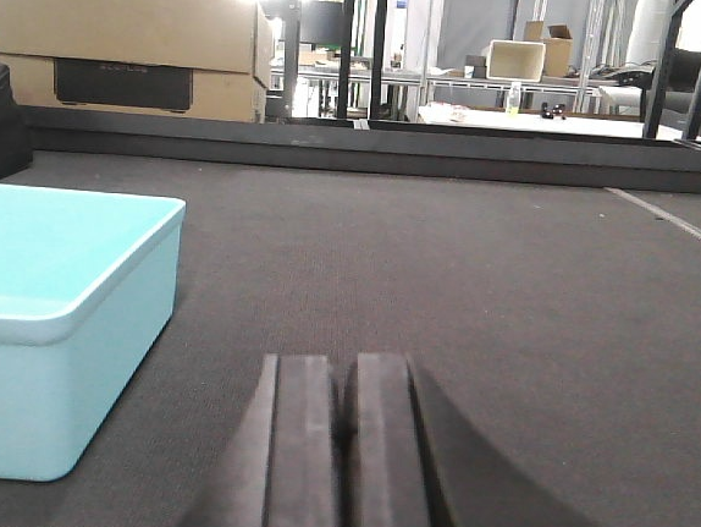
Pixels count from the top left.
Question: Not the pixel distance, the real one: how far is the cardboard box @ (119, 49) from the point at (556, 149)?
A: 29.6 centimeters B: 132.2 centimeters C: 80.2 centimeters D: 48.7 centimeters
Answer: C

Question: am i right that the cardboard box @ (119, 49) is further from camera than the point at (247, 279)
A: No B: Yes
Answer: B

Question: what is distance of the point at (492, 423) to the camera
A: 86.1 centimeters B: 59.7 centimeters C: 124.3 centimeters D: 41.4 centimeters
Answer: D

